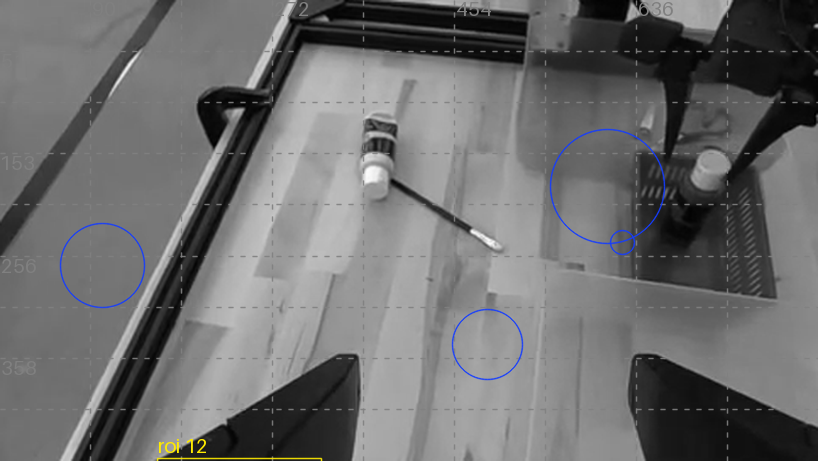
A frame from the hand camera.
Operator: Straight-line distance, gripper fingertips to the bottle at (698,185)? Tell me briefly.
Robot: The Euclidean distance from the gripper fingertips to the bottle at (698,185) is 424 mm.
